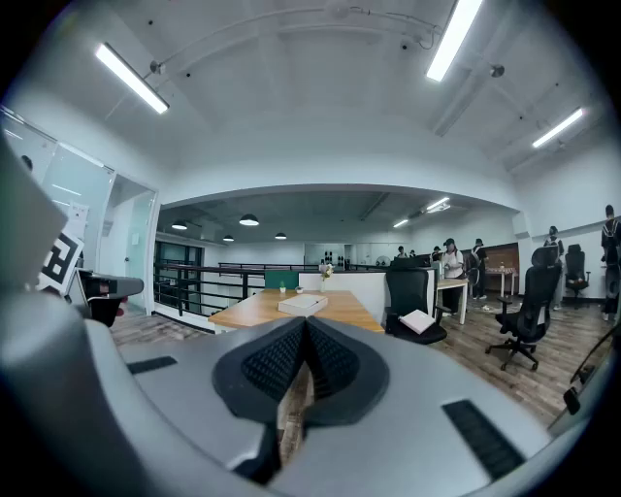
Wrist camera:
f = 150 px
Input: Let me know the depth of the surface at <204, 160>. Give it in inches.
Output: 82.9 inches.
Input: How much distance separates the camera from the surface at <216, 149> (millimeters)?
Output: 2094 millimeters.
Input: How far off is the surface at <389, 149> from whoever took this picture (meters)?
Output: 1.882 meters.
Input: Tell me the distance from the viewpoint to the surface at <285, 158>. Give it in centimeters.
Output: 197.0 centimeters.
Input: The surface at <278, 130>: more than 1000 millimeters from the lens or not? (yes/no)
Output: Yes.
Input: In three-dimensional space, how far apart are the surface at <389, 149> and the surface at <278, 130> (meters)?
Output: 1.796 meters.
